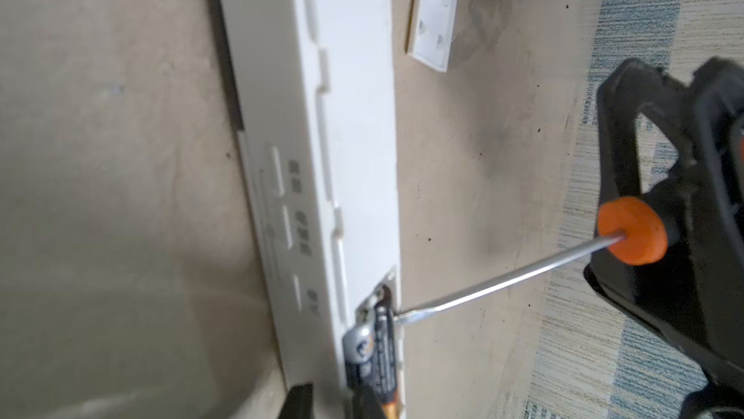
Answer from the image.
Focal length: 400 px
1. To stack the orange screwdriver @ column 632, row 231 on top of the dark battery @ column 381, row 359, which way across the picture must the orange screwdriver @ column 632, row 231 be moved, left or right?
left
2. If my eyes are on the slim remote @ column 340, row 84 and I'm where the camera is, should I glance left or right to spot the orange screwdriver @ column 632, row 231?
right
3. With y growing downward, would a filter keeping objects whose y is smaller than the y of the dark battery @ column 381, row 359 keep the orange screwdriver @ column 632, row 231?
yes
